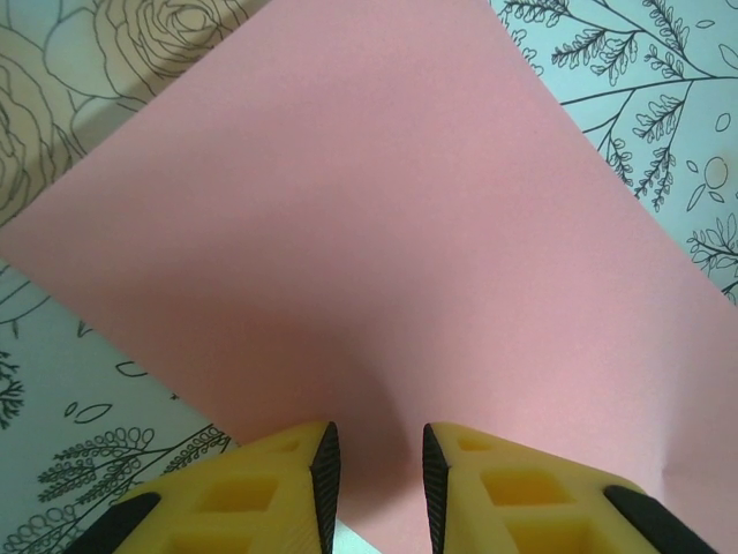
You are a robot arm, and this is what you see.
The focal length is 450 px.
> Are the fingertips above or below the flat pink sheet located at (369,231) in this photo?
below
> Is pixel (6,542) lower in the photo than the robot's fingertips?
yes
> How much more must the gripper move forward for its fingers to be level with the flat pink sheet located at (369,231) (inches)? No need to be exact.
1 in
